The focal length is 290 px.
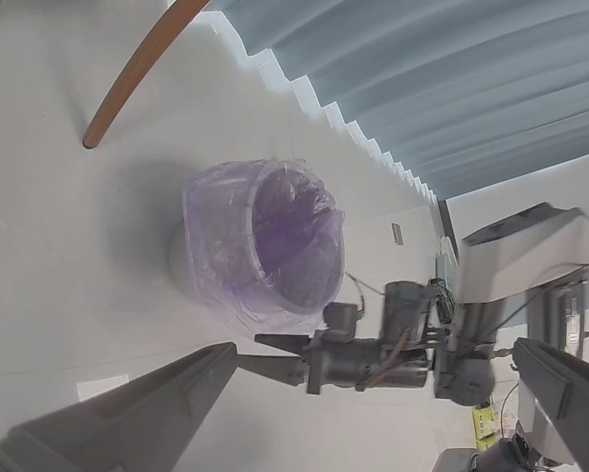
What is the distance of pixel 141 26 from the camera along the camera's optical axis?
522 mm

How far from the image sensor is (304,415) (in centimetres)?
66.1

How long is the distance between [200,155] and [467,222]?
2663 mm

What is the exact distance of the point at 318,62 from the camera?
81.0 cm

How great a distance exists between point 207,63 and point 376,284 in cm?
96.4

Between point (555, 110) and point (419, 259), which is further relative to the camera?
point (419, 259)

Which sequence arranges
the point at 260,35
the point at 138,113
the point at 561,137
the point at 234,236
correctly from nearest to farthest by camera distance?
1. the point at 234,236
2. the point at 138,113
3. the point at 260,35
4. the point at 561,137

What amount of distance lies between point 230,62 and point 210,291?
66.2 cm

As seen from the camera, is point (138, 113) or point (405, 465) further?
point (405, 465)

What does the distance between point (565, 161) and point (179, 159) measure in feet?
9.729

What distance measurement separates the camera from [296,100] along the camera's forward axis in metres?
0.971

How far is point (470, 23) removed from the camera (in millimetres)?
661

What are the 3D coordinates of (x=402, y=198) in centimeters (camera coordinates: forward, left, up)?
(169.5, -65.0, 22.5)

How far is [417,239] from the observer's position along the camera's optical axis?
5.860 ft

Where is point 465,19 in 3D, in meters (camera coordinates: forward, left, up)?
(0.659, -0.503, 0.681)

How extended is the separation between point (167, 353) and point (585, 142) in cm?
280.8

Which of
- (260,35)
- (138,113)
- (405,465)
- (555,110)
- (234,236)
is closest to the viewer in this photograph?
(234,236)

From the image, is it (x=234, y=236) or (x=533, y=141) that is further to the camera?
(x=533, y=141)

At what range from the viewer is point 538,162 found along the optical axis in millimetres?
1850

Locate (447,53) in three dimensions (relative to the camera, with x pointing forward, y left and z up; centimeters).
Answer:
(75.7, -47.7, 60.1)

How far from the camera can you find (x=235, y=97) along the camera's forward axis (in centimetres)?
73.4

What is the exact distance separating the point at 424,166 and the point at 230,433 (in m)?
1.858

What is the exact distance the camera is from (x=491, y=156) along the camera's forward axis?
1711mm
